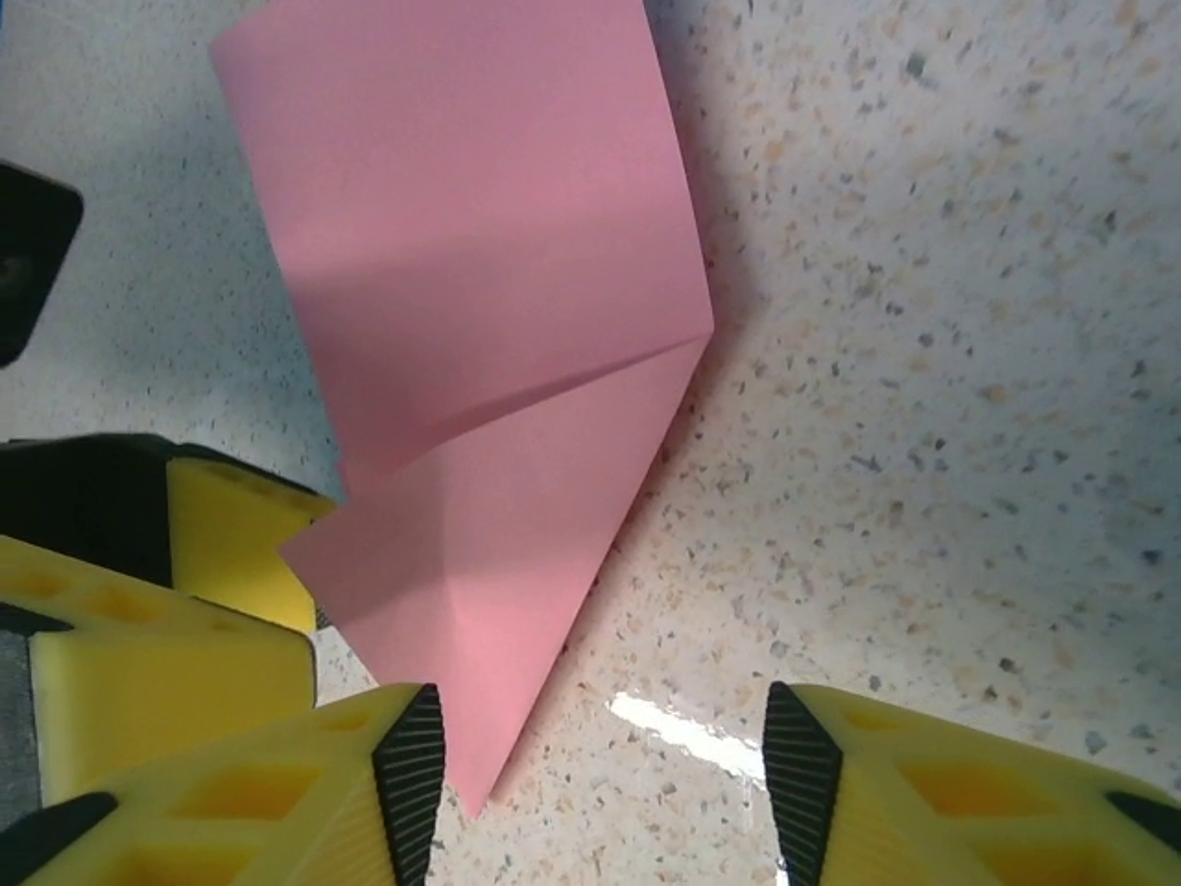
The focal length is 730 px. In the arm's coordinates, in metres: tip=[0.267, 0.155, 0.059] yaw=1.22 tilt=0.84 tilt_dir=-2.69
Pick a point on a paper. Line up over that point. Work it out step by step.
Paper: at (465, 165)
Going straight down, the gripper lands at: (783, 651)
Offset right in the picture: about -0.070 m
Offset up in the picture: about 0.110 m
Picture right, in the arm's axes = (cos(yaw), sin(yaw)) = (cos(1.22), sin(1.22)) = (0.344, 0.939)
Picture up, in the arm's axes = (-sin(yaw), cos(yaw)) = (-0.939, 0.344)
Move = offset right * picture right + offset up * picture up = -0.070 * (0.344, 0.939) + 0.110 * (-0.939, 0.344) = (-0.127, -0.028) m
New position = tip + move = (0.267, 0.155) + (-0.127, -0.028) = (0.140, 0.127) m
Length of the move = sqrt((-0.127)^2 + (-0.028)^2) = 0.130 m
Already lined up (within 0.02 m)? 0.130 >= 0.02, so no
